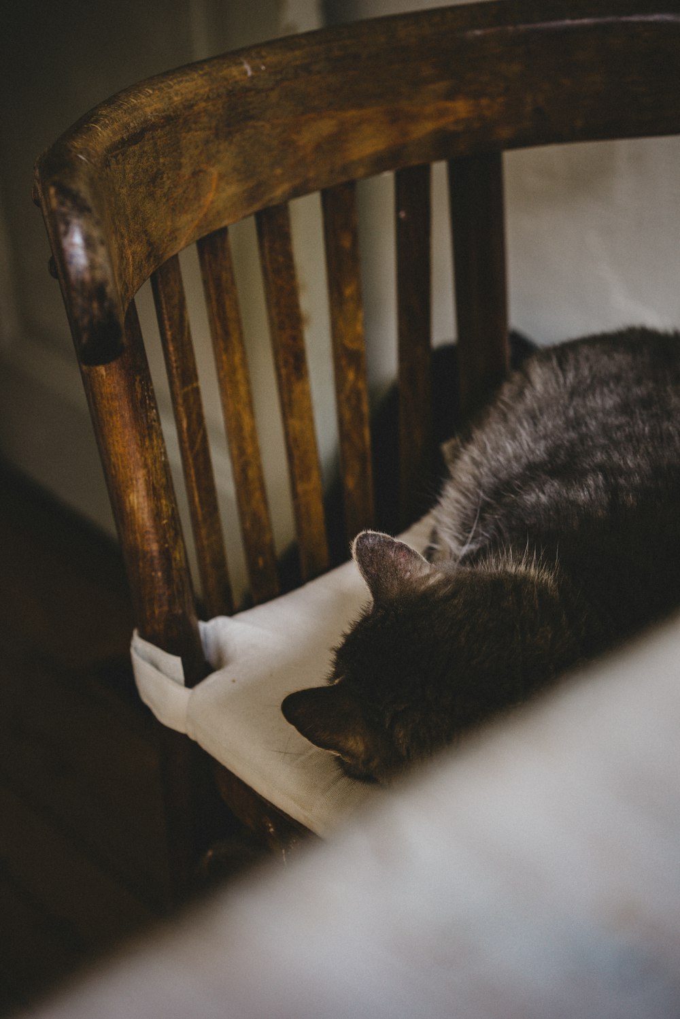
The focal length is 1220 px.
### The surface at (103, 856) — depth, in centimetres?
116.0 centimetres

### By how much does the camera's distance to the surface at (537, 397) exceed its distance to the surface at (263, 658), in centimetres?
12.4 centimetres

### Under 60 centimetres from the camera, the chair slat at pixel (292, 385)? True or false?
false

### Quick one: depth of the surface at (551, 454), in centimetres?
89.4 centimetres

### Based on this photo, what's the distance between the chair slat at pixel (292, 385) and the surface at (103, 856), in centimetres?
54.7 centimetres

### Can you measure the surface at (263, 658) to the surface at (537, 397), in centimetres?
29.9 centimetres

